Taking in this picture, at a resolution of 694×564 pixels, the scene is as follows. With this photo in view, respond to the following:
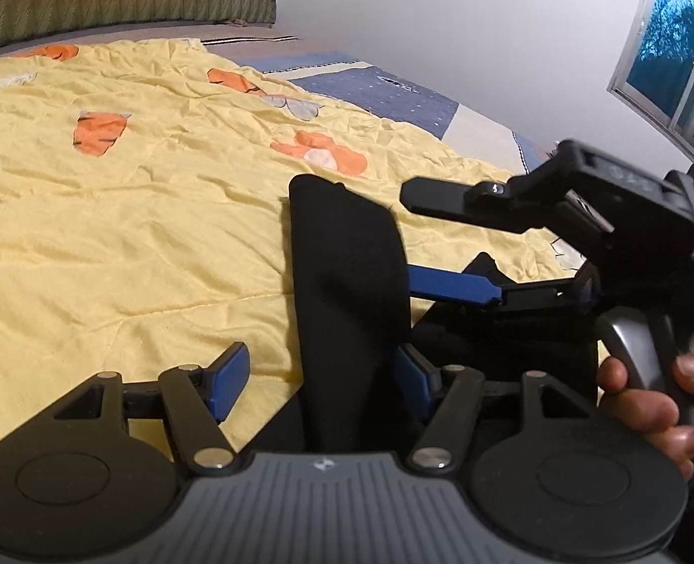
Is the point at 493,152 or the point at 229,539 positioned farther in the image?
the point at 493,152

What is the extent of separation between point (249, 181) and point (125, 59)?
429 millimetres

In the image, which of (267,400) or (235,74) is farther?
(235,74)

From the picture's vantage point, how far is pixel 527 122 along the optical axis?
1.565 meters

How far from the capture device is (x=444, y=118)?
93.1cm

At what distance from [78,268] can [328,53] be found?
1353mm

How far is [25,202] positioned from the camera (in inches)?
6.48

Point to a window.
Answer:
(674, 53)

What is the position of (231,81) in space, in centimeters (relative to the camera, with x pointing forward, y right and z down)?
(47.6, -16.8, -29.7)

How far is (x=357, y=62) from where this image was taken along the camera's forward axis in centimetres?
122.4

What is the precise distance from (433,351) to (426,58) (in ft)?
5.864

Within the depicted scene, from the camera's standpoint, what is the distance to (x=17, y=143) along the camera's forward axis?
0.198m

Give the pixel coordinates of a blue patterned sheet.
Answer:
[384,88]

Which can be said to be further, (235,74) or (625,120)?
(625,120)

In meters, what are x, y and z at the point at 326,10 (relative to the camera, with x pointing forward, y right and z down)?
(1.532, -0.083, -1.381)

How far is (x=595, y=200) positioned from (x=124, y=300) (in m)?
0.200

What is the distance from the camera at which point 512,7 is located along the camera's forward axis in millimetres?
1274

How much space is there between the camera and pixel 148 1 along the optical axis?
0.847 m

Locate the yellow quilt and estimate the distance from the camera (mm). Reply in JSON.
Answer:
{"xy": [109, 218], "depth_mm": 183}

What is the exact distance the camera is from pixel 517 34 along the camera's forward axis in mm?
1345
